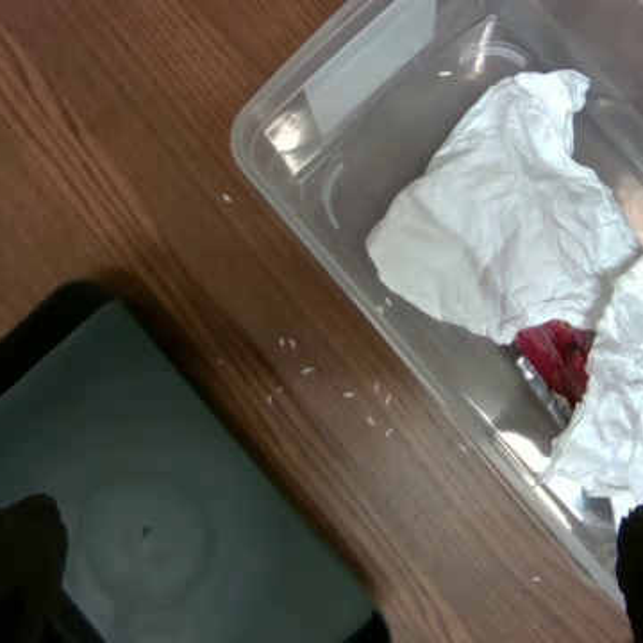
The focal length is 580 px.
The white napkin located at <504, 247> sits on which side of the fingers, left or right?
Right, as far as I can tell.
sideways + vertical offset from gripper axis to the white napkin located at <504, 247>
Move 8.4 cm to the right and 2.6 cm down.
